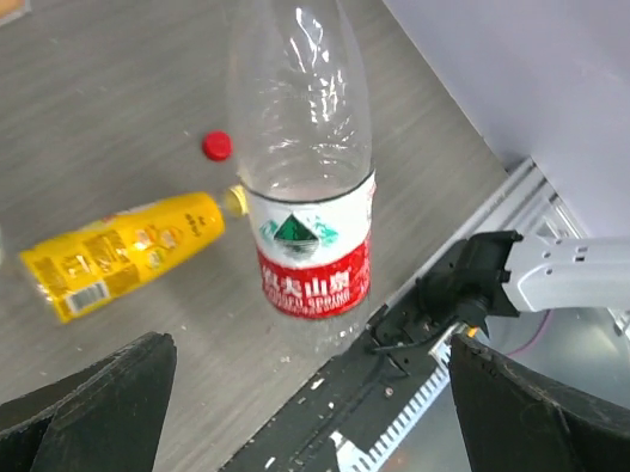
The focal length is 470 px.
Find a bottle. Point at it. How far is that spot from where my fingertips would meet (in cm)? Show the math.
Where the fingertips would meet: pixel (312, 347), depth ≈ 14.9 cm
Bottle: pixel (299, 100), depth ≈ 18.6 cm
Forward = object depth - fingertip depth = 18.6 - 14.9 = 3.7 cm
Right of the fingertips ≈ -0.6 cm
Down from the fingertips ≈ -9.3 cm
Distance = √(forward² + right² + down²) = √(3.7² + (-0.6)² + (-9.3)²) = 10.0 cm
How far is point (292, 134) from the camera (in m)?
0.19
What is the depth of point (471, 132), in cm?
68.9
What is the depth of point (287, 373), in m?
0.50
